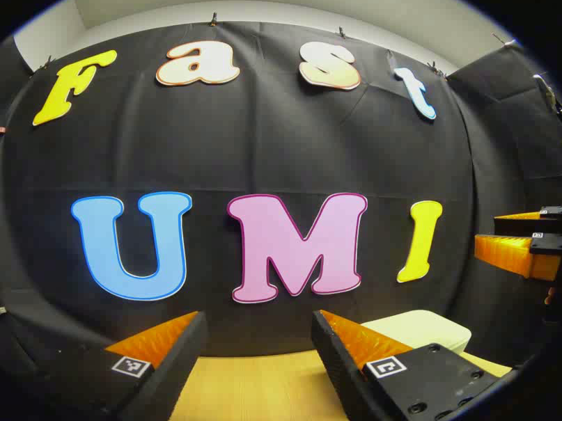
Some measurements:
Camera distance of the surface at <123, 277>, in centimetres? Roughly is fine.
Maybe 33 cm.

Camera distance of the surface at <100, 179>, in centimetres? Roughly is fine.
Maybe 33 cm.

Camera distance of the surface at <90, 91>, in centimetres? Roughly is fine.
Maybe 34 cm.

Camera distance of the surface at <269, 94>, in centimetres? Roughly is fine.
Maybe 39 cm.

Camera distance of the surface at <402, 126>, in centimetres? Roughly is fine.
Maybe 43 cm.

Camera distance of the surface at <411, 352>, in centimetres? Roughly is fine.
Maybe 7 cm.

